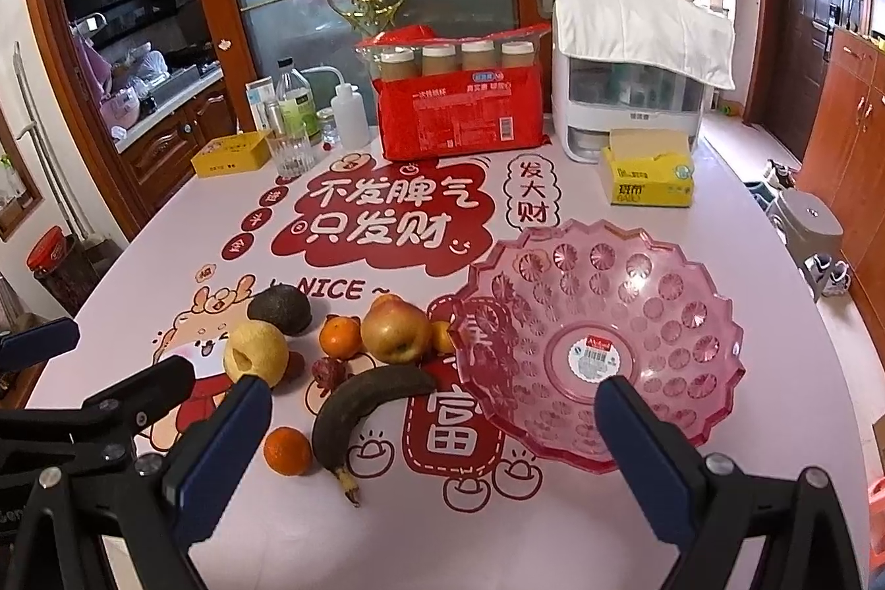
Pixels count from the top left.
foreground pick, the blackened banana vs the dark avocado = The blackened banana.
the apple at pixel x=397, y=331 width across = 6.6 cm.
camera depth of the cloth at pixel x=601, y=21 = 46.0 cm.
